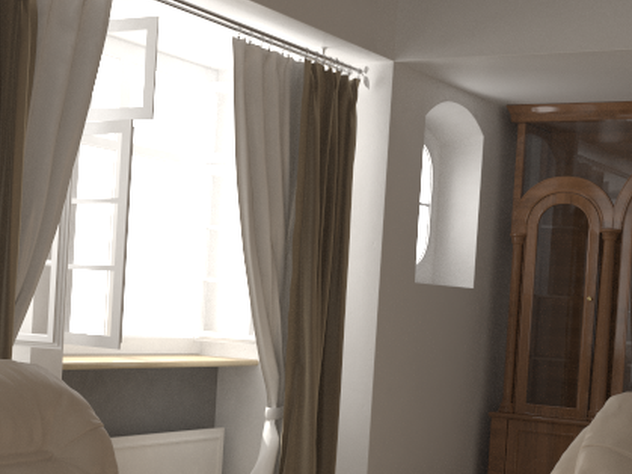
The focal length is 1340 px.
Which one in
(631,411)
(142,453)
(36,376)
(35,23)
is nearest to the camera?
(36,376)

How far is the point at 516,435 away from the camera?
7.64m

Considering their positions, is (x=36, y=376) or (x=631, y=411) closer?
(x=36, y=376)

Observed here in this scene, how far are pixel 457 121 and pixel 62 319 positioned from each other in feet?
10.7

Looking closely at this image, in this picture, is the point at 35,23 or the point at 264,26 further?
the point at 264,26

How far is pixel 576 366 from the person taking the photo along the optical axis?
24.8ft

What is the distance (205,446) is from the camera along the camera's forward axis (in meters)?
6.69

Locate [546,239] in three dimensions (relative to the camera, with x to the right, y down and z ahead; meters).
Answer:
(1.29, 0.02, 7.70)

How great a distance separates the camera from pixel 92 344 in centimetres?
536

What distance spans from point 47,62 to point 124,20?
0.92 meters

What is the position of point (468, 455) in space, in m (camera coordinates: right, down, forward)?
(0.87, 1.25, 7.67)

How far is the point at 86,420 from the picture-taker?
3590 millimetres

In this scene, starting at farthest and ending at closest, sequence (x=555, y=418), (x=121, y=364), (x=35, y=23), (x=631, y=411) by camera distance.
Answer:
1. (x=555, y=418)
2. (x=121, y=364)
3. (x=35, y=23)
4. (x=631, y=411)

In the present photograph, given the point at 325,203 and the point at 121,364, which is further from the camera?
the point at 325,203

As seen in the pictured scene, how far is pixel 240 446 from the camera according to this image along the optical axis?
688 centimetres

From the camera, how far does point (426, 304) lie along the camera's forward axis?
23.2ft

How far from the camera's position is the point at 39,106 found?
182 inches

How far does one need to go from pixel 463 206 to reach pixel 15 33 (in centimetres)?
384

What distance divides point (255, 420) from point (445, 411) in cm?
114

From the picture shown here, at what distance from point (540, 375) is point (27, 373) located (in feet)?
15.0

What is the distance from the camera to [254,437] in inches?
270

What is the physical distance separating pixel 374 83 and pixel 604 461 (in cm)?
307

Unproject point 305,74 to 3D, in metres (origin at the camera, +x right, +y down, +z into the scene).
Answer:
(-0.05, -0.72, 6.08)
